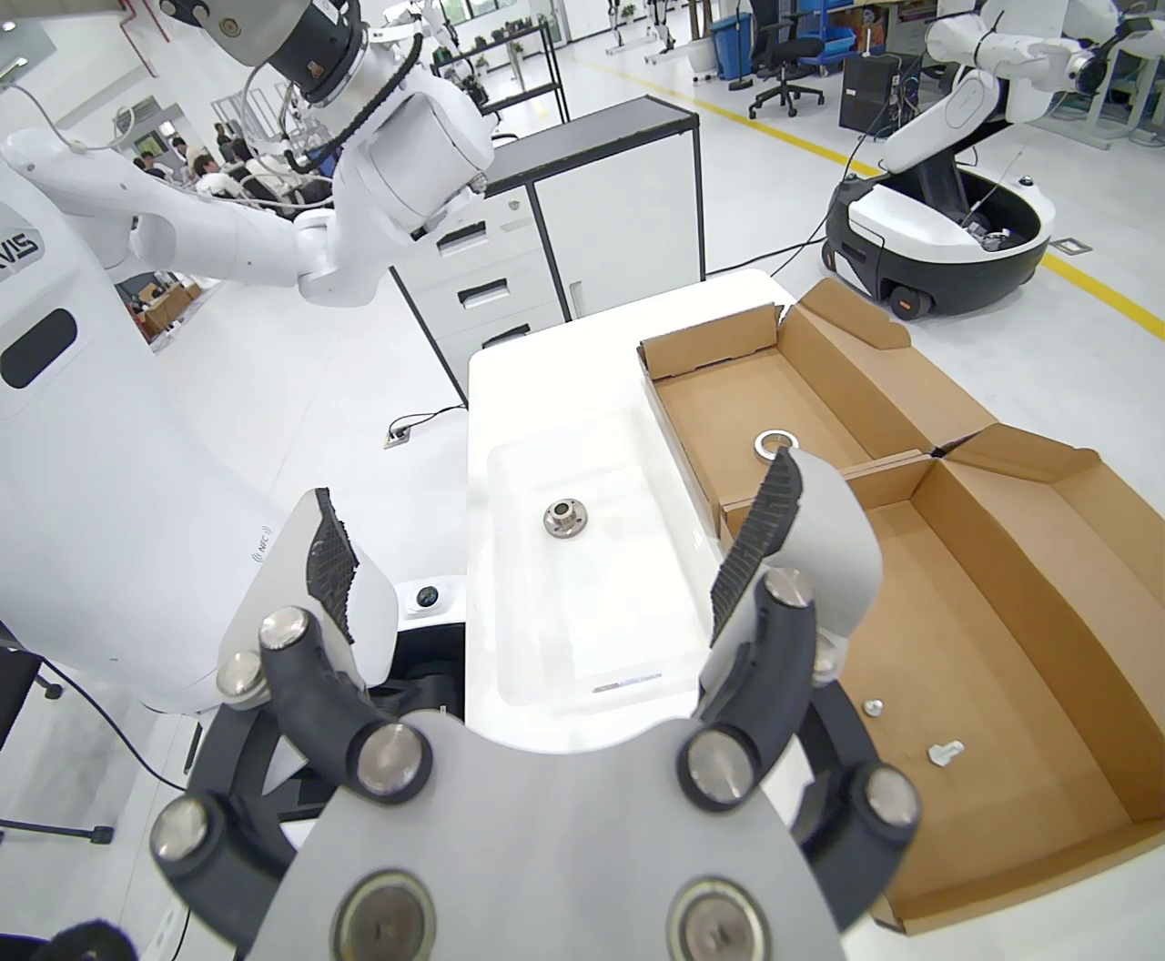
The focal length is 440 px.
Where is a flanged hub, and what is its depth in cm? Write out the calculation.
Position in the image: (565, 520)
Edges: (545, 529), (585, 508)
Apparent size = √((585 - 545)² + (529 - 508)²) = 45 px
Physical size ≈ 5.6 cm
Distance = focal length × physical size / apparent size = 440 × 5.6 / 45 = 54.8 cm
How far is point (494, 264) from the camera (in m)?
1.023
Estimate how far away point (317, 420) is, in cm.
222.6
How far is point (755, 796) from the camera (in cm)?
5.3
